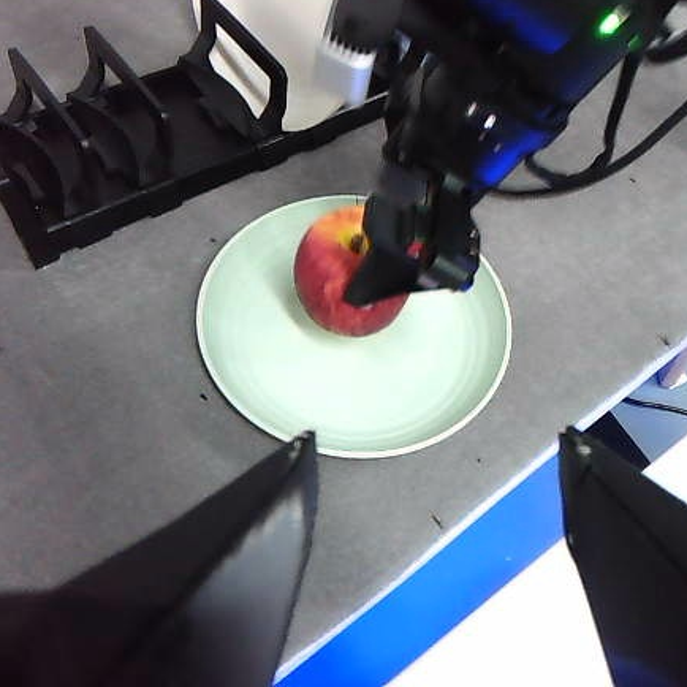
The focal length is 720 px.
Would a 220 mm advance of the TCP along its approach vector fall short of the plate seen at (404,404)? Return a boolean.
True

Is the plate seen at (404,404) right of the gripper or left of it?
Left

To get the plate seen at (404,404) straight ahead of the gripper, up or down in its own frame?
Down

